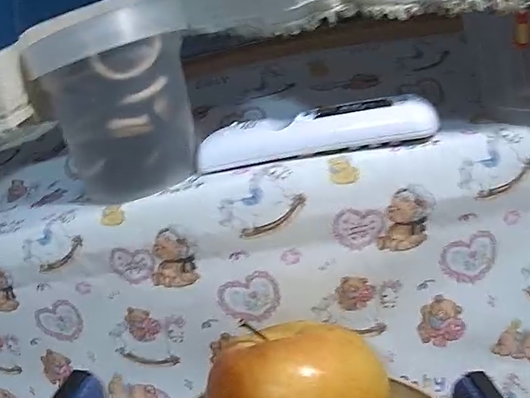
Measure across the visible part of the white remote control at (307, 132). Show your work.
True span ~ 13.8 cm
Edges: (198, 150), (436, 112)
Apparent span = sqrt((436 - 198)**2 + (150 - 112)**2) = 241 px
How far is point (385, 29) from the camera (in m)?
0.36
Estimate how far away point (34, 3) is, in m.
0.25
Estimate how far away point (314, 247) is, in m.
0.26
